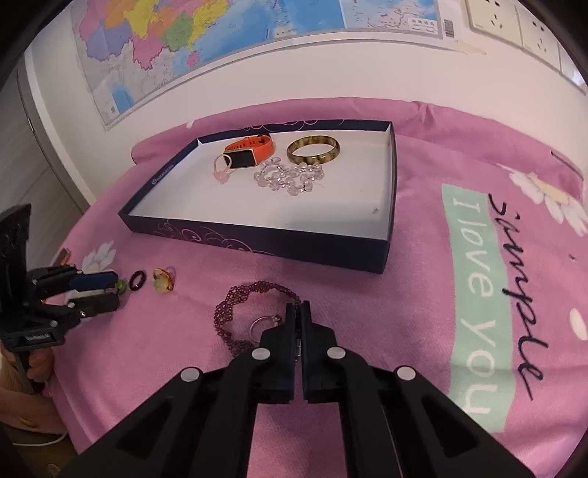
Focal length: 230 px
Operator: What's the depth of the spot at [288, 218] in this frame? (in centimeters) Answer in JSON.
Robot: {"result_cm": 18.3}
Operator: From where this photo was taken, how far away is the spot at [325, 429]? (in centimeters) Answer in JSON.
Robot: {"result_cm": 8.6}
Operator: Judging by depth only, is the spot at [334, 287] nearer to the viewer than the spot at [229, 91]? Answer in JSON.
Robot: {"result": true}
Operator: How much extra distance from the camera does the spot at [156, 109] have compared with the spot at [205, 248]? (in centimeters) Answer in JSON.
Robot: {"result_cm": 19.8}
Operator: I need the actual distance from the spot at [334, 287] to the spot at [229, 91], not the on-screen one. (in centimeters) Answer in JSON.
Robot: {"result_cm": 39.0}
Operator: How far away does the spot at [270, 187] sit from the point where this was shot? (in centimeters) Answer in JSON.
Robot: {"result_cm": 21.5}
Operator: Estimate the distance that separates the spot at [205, 248] and the spot at [270, 187]. (in centimeters) Answer in JSON.
Robot: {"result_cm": 8.7}
Operator: In the actual world, the spot at [156, 109] is how far from the spot at [288, 218]? (in centimeters) Answer in JSON.
Robot: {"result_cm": 49.9}
